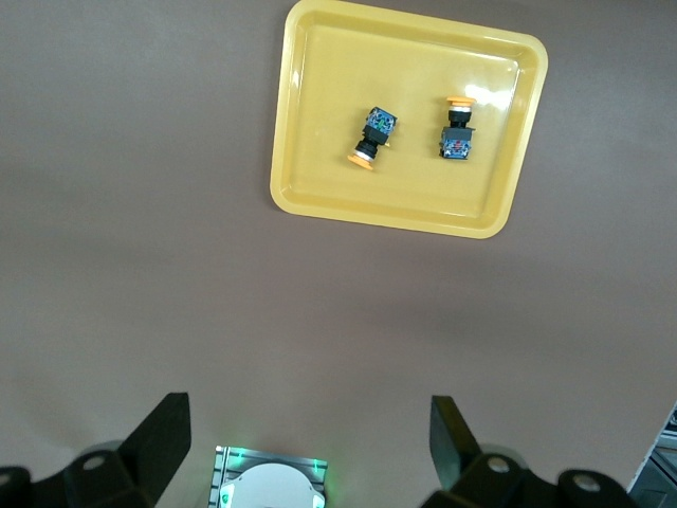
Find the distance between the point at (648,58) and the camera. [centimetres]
54.3 centimetres

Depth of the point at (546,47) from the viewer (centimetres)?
53.4 centimetres

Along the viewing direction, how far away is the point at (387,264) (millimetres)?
617 millimetres

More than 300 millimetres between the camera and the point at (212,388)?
Yes

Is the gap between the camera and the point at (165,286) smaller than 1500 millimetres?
Yes

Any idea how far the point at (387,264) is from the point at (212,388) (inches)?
14.0 inches

